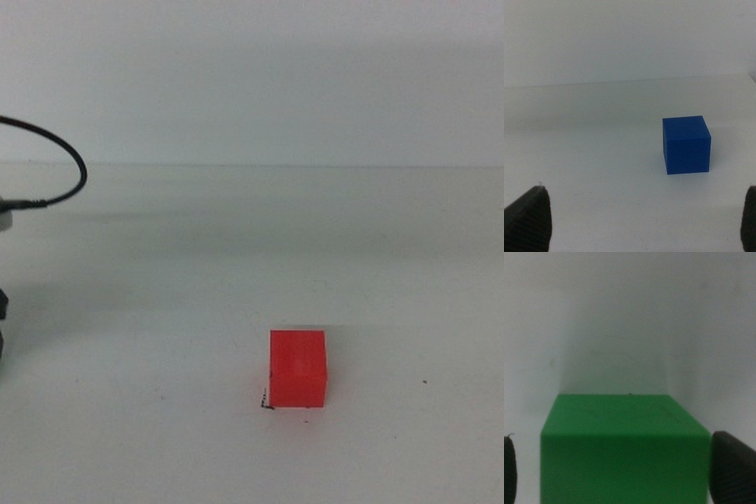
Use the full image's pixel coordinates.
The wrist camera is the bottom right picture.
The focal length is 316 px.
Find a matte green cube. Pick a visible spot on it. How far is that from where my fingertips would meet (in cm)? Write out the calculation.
Where the fingertips would meet: at (614, 455), depth ≈ 11.9 cm
Matte green cube: at (623, 448), depth ≈ 9.6 cm
Ahead = object depth − fingertip depth = 9.6 − 11.9 = -2.3 cm
Right of the fingertips ≈ 0.2 cm
Down from the fingertips ≈ -0.8 cm
Straight-line distance = √(ahead² + right² + down²) = √((-2.3)² + 0.2² + (-0.8)²) = 2.4 cm
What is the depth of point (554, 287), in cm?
13.7
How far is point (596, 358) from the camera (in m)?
0.14
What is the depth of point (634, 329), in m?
0.14
